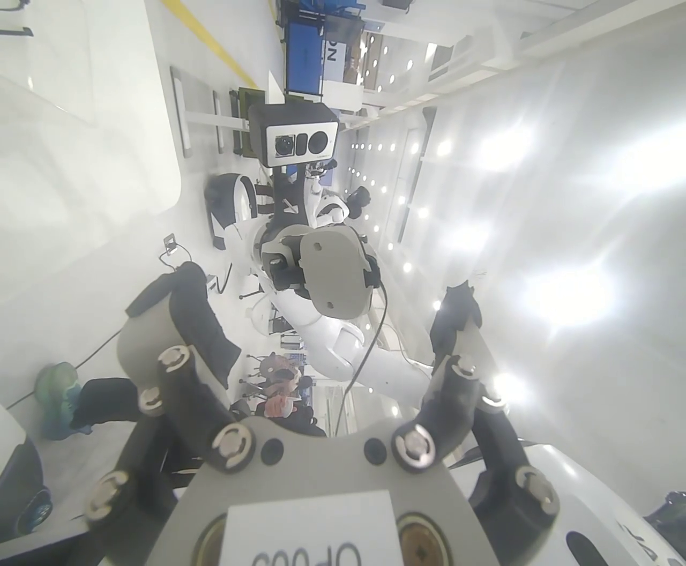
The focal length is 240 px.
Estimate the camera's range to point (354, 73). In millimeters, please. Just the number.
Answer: 5319
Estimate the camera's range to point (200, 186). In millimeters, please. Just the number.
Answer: 1903
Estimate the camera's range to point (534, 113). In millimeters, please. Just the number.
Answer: 4012
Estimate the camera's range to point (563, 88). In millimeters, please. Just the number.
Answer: 3713
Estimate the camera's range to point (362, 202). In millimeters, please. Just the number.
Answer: 2345
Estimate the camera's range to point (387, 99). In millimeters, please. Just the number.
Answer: 5927
